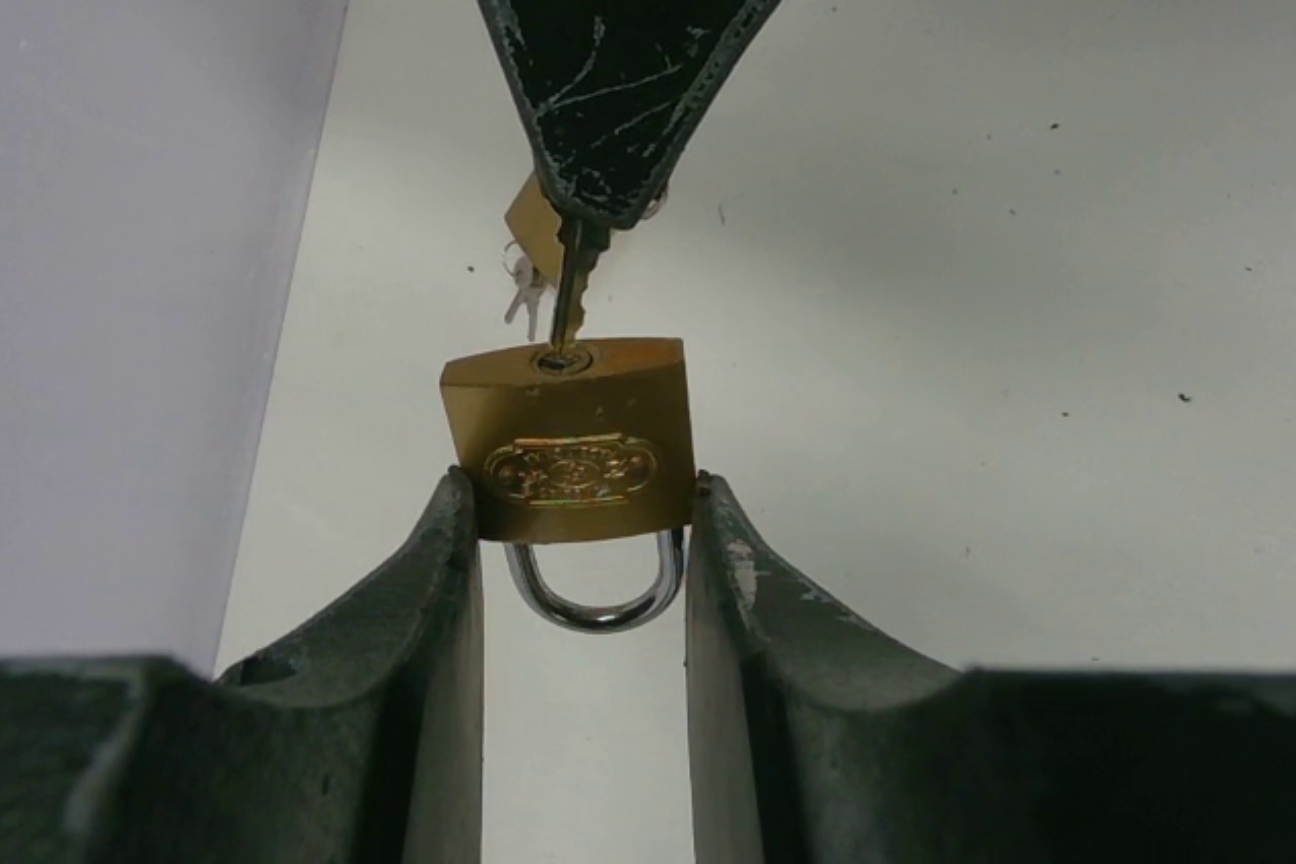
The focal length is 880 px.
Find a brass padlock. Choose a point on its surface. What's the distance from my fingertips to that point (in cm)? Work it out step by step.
Where the fingertips would meet: at (594, 489), depth: about 14.9 cm
Brass padlock: at (570, 427), depth: about 12.9 cm
Forward = object depth - fingertip depth = 12.9 - 14.9 = -2.0 cm
Right of the fingertips: about -0.3 cm
Down from the fingertips: about -1.1 cm
Straight-line distance = sqrt(forward^2 + right^2 + down^2) = sqrt((-2.0)^2 + (-0.3)^2 + (-1.1)^2) = 2.3 cm
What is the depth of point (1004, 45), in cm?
34.5
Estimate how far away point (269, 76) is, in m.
0.67
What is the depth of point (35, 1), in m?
0.56
